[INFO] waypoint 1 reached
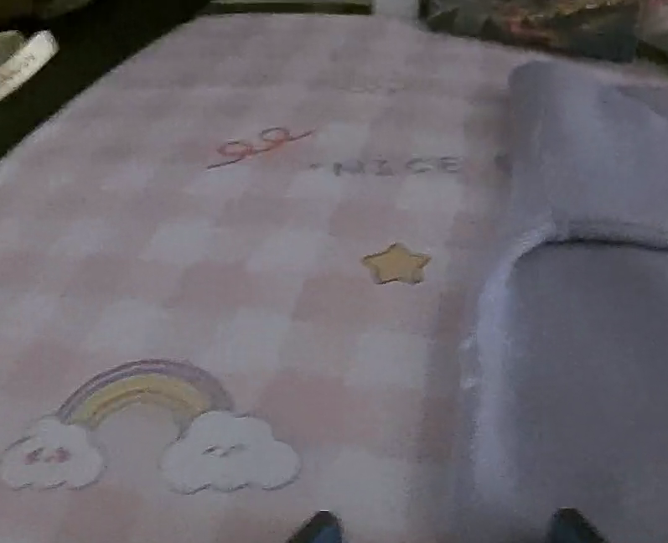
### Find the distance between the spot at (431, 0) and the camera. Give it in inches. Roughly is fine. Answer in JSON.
{"value_in": 19}

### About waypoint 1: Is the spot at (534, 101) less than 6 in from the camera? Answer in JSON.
{"value": false}

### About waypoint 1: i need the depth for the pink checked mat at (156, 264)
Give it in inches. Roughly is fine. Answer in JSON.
{"value_in": 10}

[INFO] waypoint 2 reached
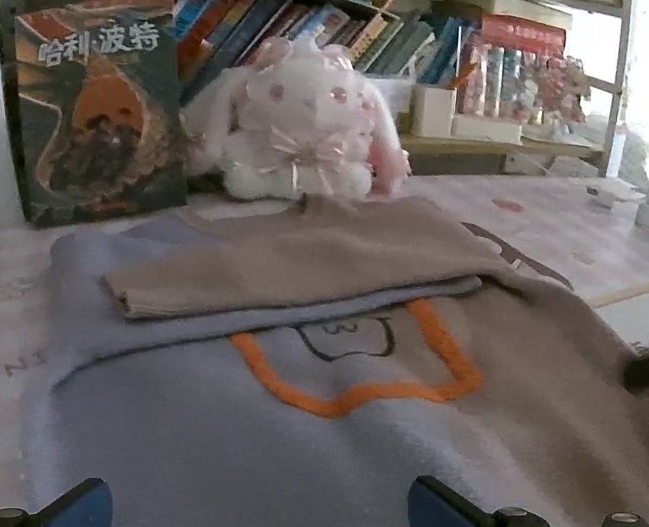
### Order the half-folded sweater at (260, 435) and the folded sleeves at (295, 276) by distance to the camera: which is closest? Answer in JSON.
{"value": "half-folded sweater"}

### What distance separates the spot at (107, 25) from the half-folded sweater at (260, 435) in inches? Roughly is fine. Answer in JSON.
{"value_in": 17}

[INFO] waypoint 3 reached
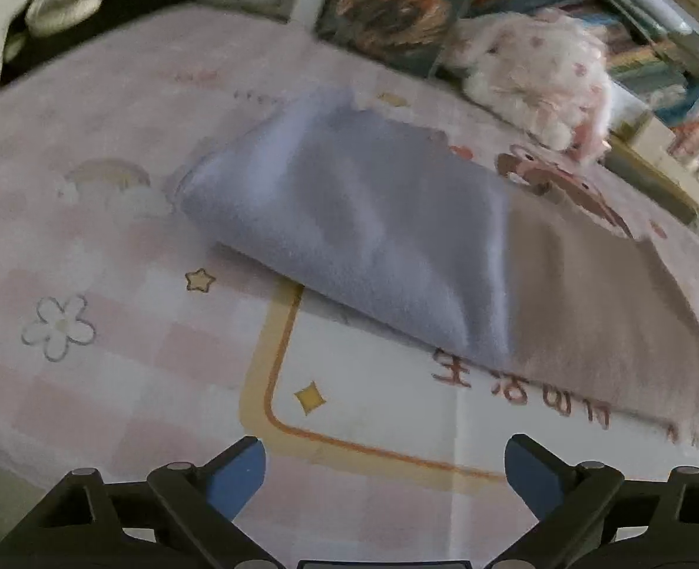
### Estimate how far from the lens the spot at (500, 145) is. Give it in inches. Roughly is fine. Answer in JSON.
{"value_in": 18}

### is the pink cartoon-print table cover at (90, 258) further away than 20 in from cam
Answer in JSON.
{"value": false}

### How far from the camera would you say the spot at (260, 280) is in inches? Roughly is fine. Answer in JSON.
{"value_in": 9}

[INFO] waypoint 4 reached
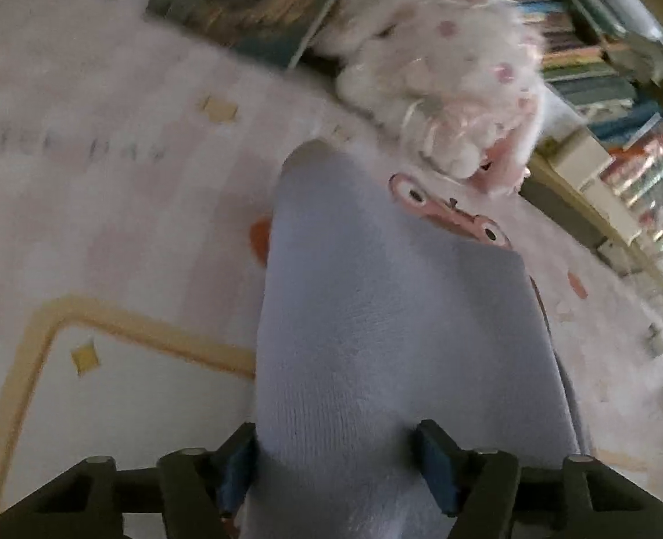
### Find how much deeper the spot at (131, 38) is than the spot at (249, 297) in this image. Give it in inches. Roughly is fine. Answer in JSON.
{"value_in": 4}

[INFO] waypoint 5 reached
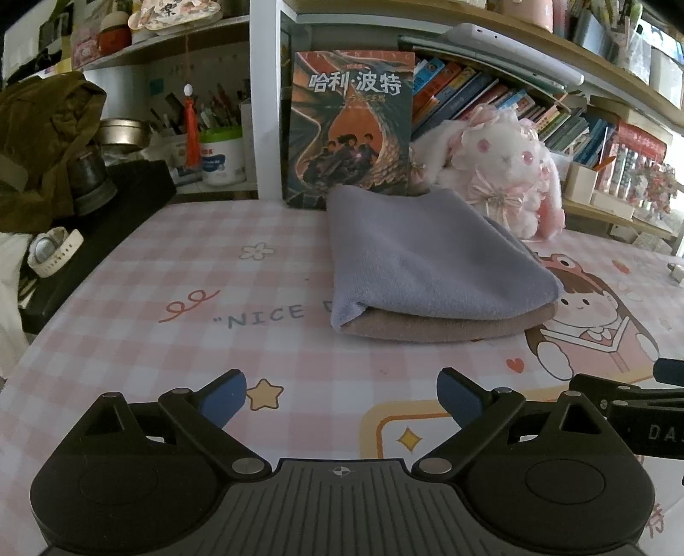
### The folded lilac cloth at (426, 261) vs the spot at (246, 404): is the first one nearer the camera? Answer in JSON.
{"value": false}

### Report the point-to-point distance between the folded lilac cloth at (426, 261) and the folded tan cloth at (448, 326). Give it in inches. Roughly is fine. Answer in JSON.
{"value_in": 2}

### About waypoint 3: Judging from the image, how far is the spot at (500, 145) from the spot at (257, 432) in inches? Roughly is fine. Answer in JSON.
{"value_in": 16}

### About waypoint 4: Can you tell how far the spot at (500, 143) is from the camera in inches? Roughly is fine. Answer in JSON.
{"value_in": 15}

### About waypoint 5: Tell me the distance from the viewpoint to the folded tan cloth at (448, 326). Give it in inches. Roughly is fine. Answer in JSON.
{"value_in": 9}

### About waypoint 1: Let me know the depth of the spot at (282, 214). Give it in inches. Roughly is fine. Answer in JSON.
{"value_in": 11}

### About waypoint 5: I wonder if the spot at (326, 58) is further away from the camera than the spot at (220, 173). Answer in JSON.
{"value": false}

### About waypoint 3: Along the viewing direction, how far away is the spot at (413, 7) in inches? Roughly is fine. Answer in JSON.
{"value_in": 18}

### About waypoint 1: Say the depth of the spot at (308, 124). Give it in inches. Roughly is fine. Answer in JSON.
{"value_in": 14}

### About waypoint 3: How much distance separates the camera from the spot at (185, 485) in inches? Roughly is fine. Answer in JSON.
{"value_in": 3}

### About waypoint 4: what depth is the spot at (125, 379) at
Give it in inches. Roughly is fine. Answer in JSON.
{"value_in": 6}

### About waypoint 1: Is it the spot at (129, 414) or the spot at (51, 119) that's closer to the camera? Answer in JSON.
{"value": "spot at (129, 414)"}

